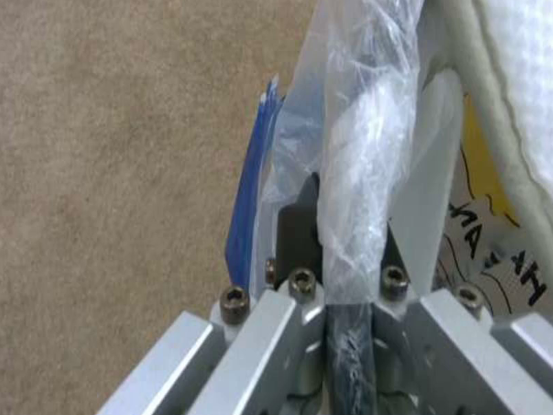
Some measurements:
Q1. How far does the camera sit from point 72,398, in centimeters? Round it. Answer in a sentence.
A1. The z-distance from the camera to point 72,398 is 33 centimeters.

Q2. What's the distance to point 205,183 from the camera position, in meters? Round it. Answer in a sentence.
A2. The distance between the lens and point 205,183 is 0.41 meters.

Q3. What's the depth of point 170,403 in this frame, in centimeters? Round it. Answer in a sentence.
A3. The distance between the lens and point 170,403 is 7 centimeters.

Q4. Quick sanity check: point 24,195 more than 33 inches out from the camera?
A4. Nope.

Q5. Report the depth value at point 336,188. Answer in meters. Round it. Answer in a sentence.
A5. The distance from the camera to point 336,188 is 0.10 meters.

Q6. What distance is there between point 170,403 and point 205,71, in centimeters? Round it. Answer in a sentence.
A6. The segment joining point 170,403 and point 205,71 has a length of 42 centimeters.

